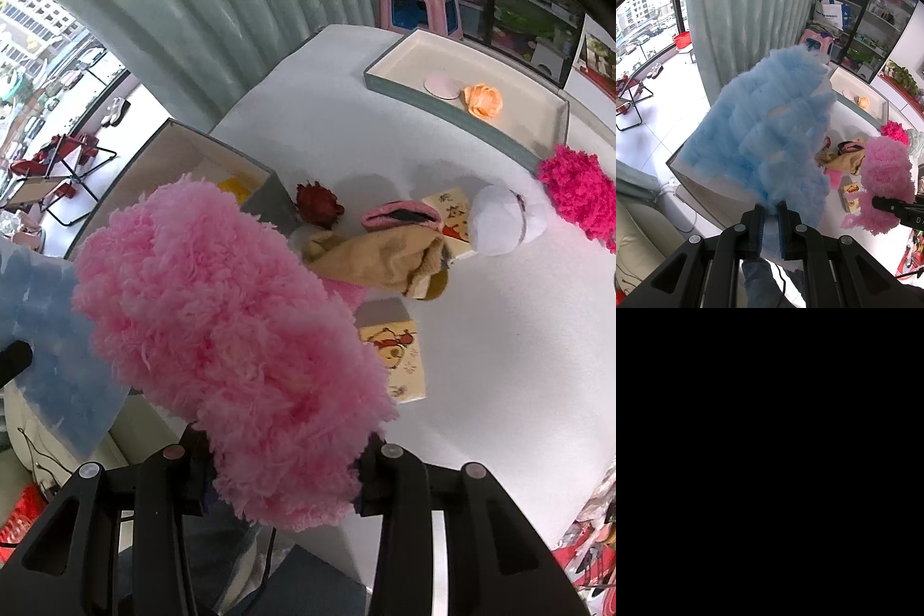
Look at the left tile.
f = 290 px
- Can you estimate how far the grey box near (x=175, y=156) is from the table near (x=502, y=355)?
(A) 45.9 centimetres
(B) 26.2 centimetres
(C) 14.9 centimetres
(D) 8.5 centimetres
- A
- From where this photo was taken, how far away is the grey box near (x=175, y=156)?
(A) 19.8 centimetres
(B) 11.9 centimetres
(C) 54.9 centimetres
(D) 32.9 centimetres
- D
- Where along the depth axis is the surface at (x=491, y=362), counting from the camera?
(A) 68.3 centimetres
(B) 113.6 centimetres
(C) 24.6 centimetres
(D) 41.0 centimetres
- C
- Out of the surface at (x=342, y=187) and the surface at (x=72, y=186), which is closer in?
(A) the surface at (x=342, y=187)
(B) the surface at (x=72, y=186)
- A
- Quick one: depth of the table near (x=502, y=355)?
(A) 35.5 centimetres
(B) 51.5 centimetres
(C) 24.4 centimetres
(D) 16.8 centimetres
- C
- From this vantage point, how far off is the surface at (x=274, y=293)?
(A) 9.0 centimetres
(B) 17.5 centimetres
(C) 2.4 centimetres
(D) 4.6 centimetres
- A
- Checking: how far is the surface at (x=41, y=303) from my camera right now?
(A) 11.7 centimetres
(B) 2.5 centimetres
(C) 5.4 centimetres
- A
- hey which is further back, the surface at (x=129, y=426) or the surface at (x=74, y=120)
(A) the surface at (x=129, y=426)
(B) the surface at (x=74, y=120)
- B
